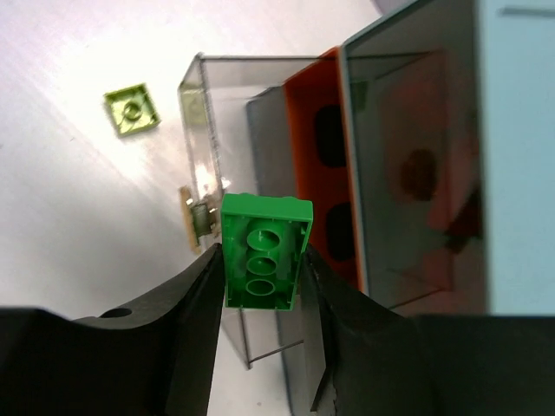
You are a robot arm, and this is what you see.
A grasp on the dark green brick at pixel column 264, row 251 requires a jaw opening of about 31 millimetres.
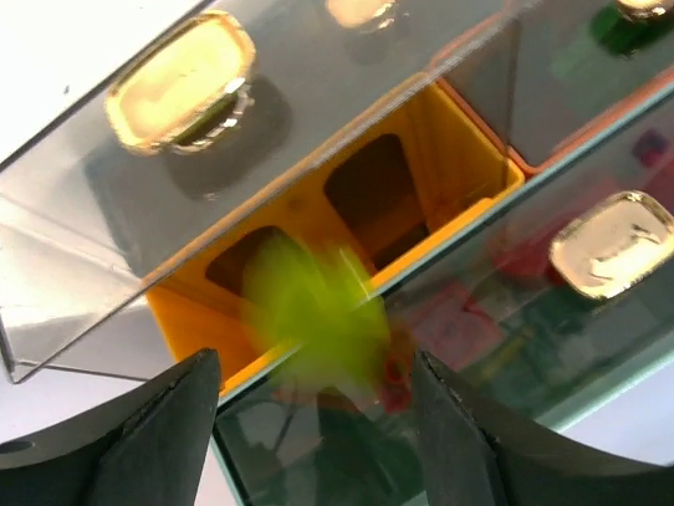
A grasp on the tan knob at pixel column 179, row 80 requires a jaw opening of about 24 millimetres.
